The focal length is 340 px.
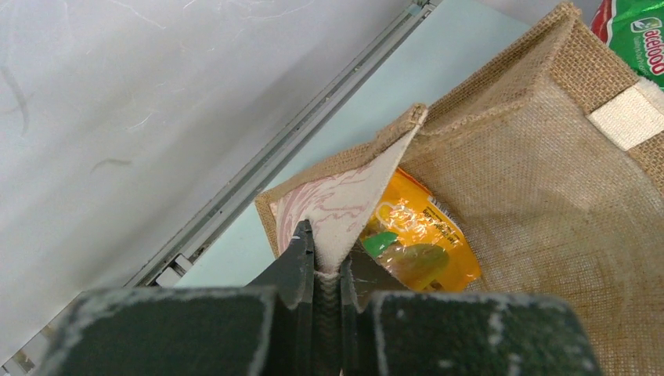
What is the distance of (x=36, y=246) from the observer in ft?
0.933

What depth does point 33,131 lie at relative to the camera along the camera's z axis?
0.230 meters

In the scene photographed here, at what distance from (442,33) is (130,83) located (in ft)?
1.584

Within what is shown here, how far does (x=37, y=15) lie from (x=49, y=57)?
2.6 cm

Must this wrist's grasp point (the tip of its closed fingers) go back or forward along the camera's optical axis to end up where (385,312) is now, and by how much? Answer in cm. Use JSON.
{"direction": "back", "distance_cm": 11.6}

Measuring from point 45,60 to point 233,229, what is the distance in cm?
23.4

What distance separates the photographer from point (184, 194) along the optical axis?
409 millimetres

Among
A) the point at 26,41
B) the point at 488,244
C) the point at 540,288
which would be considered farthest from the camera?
the point at 488,244

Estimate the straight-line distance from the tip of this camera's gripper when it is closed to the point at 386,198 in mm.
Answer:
163

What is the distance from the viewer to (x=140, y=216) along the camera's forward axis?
368 mm

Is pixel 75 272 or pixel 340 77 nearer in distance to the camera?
pixel 75 272

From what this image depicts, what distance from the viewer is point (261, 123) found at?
458 mm

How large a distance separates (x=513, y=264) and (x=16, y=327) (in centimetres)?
46.3

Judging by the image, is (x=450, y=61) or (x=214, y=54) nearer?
(x=214, y=54)

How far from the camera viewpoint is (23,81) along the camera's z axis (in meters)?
0.209

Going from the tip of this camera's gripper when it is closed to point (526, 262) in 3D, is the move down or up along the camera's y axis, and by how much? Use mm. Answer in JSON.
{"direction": "down", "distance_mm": 43}

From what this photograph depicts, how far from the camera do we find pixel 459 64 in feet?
1.728

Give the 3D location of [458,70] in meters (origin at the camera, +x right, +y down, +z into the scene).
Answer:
(0.192, -0.182, 0.520)

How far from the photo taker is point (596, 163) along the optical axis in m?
0.218

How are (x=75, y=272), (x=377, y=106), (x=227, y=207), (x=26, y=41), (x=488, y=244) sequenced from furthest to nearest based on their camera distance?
(x=377, y=106) > (x=227, y=207) > (x=75, y=272) > (x=488, y=244) > (x=26, y=41)

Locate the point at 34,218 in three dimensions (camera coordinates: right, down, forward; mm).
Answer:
(-241, 24, 268)

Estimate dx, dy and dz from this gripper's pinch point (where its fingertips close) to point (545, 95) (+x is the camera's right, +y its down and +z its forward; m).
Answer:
(0.129, -0.075, 0.052)

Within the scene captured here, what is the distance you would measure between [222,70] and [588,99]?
1.019ft

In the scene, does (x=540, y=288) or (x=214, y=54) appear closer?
(x=540, y=288)

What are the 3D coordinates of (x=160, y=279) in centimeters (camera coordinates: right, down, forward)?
(-20.3, 10.6, 39.0)

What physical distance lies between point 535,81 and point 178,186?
0.366 meters

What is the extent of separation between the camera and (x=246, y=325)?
0.032 meters
